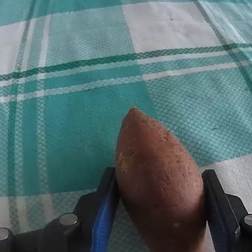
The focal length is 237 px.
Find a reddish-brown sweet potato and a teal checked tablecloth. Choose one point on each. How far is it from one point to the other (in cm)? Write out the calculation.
Reddish-brown sweet potato: pixel (158, 197), depth ≈ 9.1 cm
Teal checked tablecloth: pixel (200, 33), depth ≈ 20.6 cm
Difference across the image ≈ 11.5 cm
Depth difference = 20.6 − 9.1 = 11.5 cm
Total distance = √(difference across the image² + depth difference²) = √(11.5² + 11.5²) = 16.3 cm
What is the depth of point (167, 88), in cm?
16.7
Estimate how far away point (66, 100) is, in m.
0.15
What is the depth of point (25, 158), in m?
0.13
